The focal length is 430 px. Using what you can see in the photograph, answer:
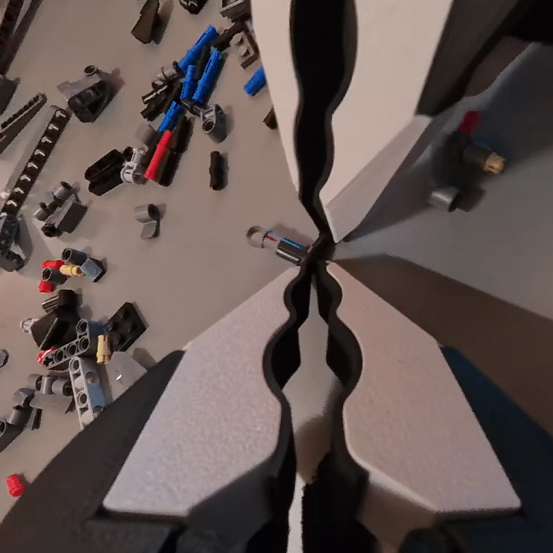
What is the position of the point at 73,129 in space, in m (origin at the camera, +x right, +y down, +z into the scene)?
(-0.109, -0.078, 0.254)

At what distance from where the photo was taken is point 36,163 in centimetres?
25.6

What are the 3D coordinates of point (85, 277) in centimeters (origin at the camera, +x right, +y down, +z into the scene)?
(-9.1, 0.2, 21.7)

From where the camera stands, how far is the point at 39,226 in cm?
24.6

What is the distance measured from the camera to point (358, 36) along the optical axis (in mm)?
93

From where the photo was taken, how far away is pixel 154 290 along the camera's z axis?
19.2cm

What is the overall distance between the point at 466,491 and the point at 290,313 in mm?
57

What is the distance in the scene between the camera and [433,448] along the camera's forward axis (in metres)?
0.068

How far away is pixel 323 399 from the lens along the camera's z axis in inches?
5.55

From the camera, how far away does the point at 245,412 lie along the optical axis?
78 mm

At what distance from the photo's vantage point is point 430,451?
67 mm

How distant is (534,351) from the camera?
0.114 m

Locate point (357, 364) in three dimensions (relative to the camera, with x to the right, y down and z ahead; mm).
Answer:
(18, 20, 89)

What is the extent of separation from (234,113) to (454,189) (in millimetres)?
109
